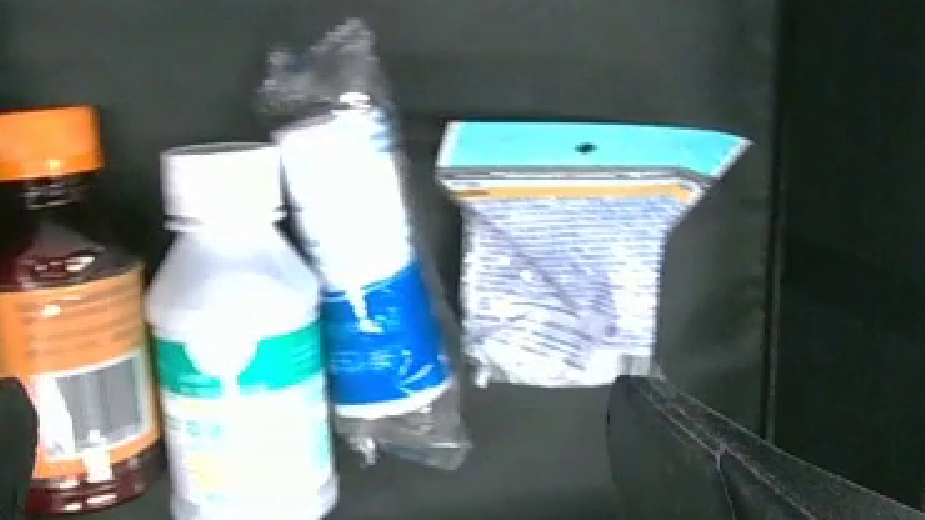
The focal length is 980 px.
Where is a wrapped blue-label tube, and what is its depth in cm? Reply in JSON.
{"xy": [366, 278], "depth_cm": 25.5}
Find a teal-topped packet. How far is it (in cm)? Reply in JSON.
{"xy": [586, 253], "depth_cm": 26.5}
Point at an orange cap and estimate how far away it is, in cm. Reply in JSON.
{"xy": [38, 143], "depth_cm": 23.5}
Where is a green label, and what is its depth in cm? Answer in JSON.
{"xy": [238, 353], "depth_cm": 24.3}
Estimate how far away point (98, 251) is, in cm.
24.1
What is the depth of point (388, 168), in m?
0.254
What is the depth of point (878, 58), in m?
0.253
